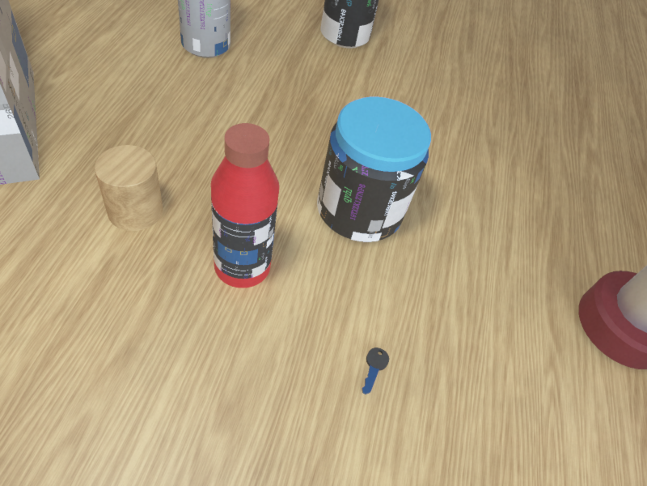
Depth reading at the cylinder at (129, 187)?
426 mm
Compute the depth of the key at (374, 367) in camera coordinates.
421 mm
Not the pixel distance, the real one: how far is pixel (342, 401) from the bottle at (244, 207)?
168 mm
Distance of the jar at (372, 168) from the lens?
423 mm
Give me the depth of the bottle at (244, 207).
368 mm
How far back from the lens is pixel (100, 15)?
659 mm
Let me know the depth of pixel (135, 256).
455 mm
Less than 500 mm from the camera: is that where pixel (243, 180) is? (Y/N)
Y
